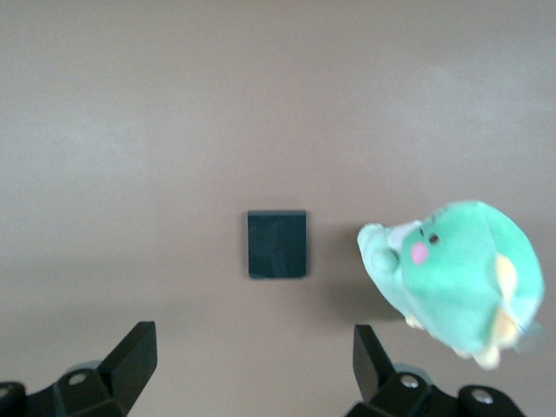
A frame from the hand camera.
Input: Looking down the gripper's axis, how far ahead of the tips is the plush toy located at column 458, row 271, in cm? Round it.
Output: 9
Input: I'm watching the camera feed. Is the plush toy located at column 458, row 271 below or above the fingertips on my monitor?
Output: above
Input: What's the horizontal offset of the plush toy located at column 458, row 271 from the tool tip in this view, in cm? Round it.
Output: right by 15
